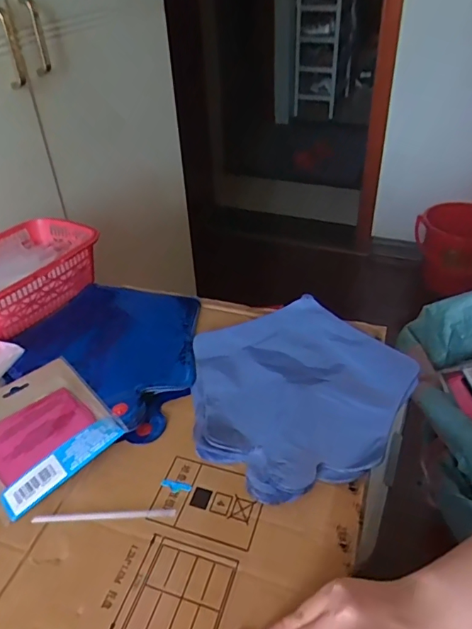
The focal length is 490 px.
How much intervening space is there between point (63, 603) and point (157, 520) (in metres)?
0.088

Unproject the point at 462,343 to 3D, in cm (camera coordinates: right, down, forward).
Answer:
(37.5, 4.8, 80.9)

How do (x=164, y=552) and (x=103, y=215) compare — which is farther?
(x=103, y=215)

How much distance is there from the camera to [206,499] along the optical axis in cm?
42.4

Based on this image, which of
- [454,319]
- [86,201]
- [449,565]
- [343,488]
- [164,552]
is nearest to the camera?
[449,565]

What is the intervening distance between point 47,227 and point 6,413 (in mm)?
324

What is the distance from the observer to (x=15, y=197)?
820 millimetres

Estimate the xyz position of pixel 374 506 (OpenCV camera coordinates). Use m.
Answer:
(0.248, 0.343, 0.873)

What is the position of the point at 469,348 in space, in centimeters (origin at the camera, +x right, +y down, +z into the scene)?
(38.7, 5.6, 81.0)

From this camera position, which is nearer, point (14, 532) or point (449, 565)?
point (449, 565)

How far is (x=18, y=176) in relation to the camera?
808 mm

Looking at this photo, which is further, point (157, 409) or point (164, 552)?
point (157, 409)

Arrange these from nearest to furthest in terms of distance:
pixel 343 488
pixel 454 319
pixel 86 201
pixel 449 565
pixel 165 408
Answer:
pixel 449 565 → pixel 343 488 → pixel 165 408 → pixel 454 319 → pixel 86 201

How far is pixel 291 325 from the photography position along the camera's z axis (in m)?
0.604

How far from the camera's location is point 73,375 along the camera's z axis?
0.525 m

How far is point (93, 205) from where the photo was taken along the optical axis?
133.2 centimetres

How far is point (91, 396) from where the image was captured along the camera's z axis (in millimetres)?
492

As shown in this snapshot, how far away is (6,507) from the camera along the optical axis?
1.368 feet

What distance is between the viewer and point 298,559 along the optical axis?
38.3 centimetres

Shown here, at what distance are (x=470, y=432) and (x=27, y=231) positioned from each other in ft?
2.161

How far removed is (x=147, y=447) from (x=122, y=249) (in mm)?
1083

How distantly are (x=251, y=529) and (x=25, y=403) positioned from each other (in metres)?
0.276

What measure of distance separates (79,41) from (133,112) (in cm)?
18.3
